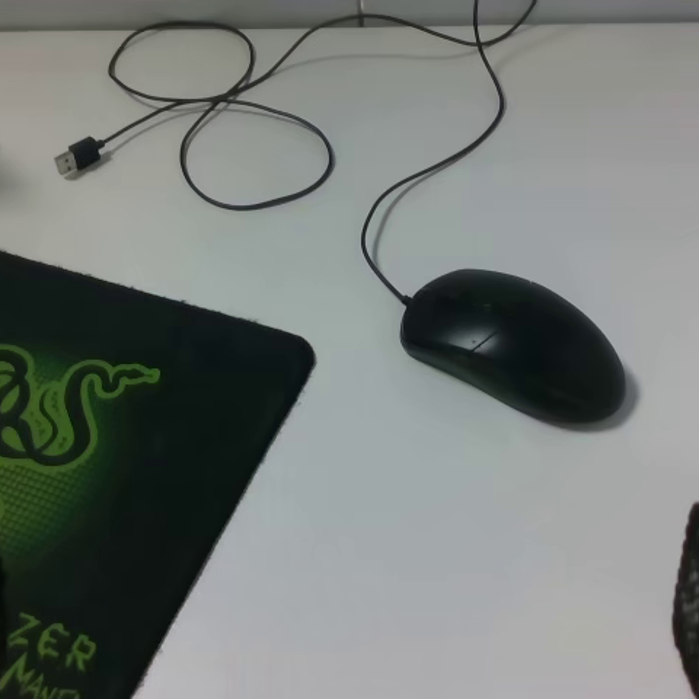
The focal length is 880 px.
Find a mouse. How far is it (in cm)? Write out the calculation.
Pixel: (492, 328)
Endpoints: (418, 291), (624, 395)
Span in the image = sqrt((624 - 418)^2 + (395 - 291)^2) = 231 px
Physical span: about 11.0 cm
Distance from the camera = focal length * physical span / span in the image = 880 * 11.0 / 231 = 41.9 cm
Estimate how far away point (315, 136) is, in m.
0.574
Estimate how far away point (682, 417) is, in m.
0.420
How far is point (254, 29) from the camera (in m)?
0.663
